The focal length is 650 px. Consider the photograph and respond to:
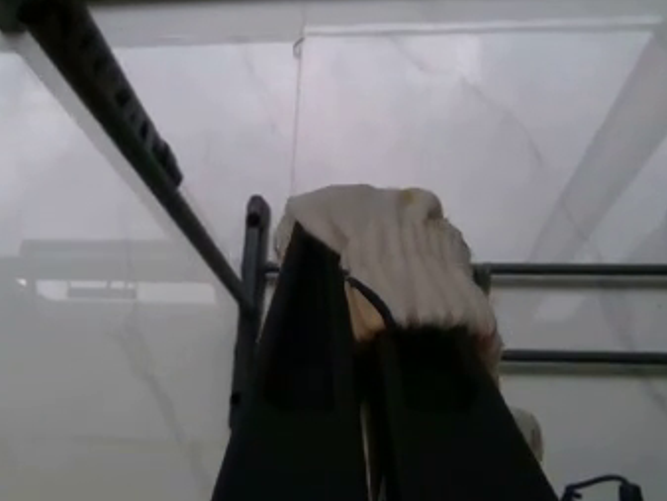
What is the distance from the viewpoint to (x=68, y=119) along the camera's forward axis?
125.1 cm

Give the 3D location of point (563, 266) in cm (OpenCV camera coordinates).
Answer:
(36.6, 2.5, 106.8)

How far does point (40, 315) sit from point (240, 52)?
63.7 centimetres

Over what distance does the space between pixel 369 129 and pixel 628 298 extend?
1.722 ft

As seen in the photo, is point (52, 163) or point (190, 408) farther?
point (52, 163)

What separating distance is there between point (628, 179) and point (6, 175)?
45.38 inches

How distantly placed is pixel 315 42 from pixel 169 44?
305 millimetres

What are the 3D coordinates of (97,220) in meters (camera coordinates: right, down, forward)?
(-0.443, -0.055, 1.173)

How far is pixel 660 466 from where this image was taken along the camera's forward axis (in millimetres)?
993

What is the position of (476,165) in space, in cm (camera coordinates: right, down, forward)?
(25.1, -15.3, 117.2)

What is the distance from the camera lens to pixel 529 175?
45.61 inches

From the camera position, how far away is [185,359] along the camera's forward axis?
1081 millimetres

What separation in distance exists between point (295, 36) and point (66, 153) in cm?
51.3

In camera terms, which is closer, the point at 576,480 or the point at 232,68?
the point at 576,480

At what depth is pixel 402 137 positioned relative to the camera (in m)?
1.198

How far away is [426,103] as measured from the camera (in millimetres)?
1216

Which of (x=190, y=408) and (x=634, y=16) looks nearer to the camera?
(x=190, y=408)

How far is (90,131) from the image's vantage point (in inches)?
48.74

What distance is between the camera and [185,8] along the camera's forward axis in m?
1.323

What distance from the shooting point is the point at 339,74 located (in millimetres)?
1248

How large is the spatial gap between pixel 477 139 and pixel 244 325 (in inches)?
21.23
